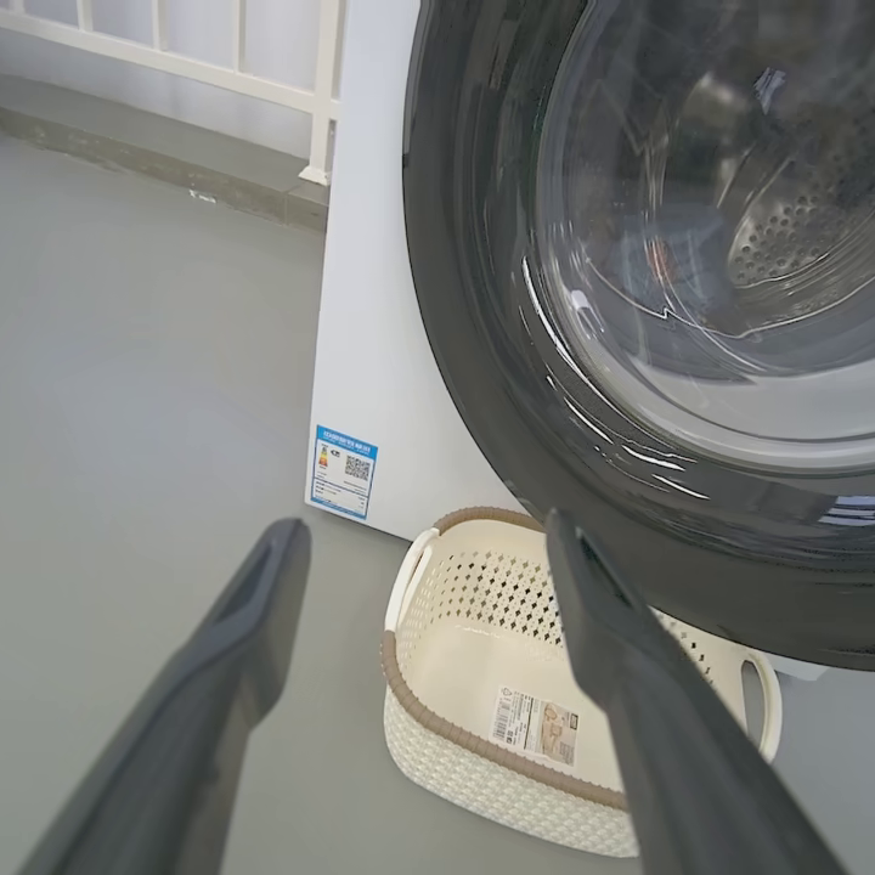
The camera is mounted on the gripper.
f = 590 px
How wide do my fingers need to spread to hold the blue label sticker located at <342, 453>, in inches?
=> Approximately 2.5in.
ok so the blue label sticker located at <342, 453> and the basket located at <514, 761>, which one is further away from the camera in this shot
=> The blue label sticker.
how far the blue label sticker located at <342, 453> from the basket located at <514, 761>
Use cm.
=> Approximately 32.2cm.
